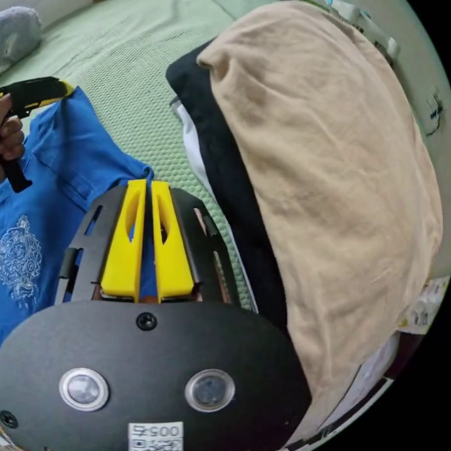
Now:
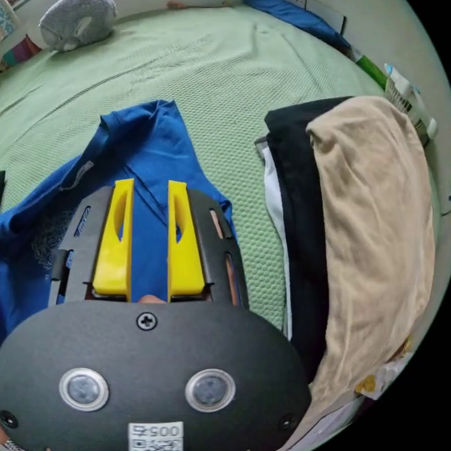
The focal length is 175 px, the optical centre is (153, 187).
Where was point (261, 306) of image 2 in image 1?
hidden
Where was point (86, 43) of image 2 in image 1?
[17, 60]
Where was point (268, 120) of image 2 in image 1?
[169, 73]
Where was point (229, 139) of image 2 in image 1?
[143, 110]
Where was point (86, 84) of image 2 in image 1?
hidden
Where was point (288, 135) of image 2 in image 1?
[189, 80]
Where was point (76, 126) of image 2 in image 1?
hidden
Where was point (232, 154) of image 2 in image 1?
[147, 124]
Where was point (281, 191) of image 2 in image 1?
[200, 146]
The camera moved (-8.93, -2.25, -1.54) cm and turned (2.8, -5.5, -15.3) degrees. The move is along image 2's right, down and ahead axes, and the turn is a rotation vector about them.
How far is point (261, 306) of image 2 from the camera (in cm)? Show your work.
In image 1: hidden, so can't triangulate
Depth ≈ 16.9 cm
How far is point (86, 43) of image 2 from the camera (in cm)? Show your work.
In image 1: (17, 60)
Lens distortion: too large to triangulate
Depth ≈ 73.2 cm
